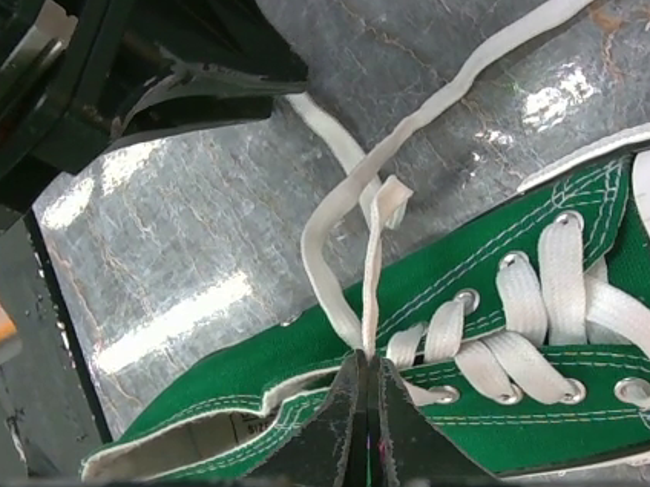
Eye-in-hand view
**Question:** Please tell me the depth of the spot at column 267, row 28 as seen from the camera. A rough figure will do.
**Answer:** Around 23 centimeters

**Question:** Distance of the spot at column 275, row 426 from the lens? A rough figure will do.
**Answer:** Around 19 centimeters

**Question:** Please tell me the depth of the spot at column 347, row 374 as seen from the camera. A rough figure will do.
**Answer:** Around 13 centimeters

**Question:** please estimate depth for the spot at column 115, row 311
A rough figure will do.
**Answer:** Around 32 centimeters

